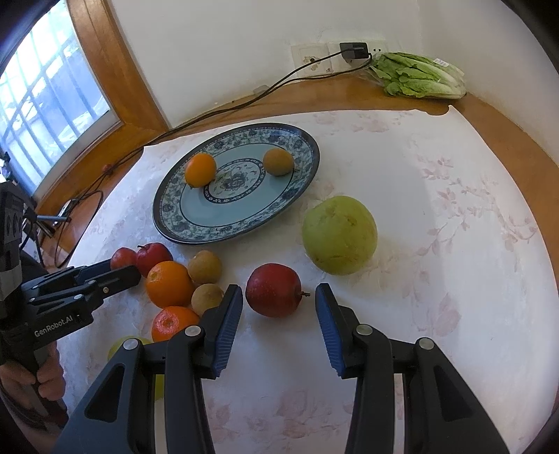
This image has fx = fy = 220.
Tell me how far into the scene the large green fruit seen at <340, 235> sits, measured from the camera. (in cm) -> 10.7 centimetres
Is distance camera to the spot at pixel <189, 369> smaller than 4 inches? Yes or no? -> yes
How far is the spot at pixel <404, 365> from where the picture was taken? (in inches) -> 2.4 inches
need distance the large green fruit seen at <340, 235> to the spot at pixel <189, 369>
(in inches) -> 3.5 inches
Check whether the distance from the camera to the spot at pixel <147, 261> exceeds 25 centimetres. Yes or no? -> no
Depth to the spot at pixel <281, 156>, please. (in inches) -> 7.1 inches
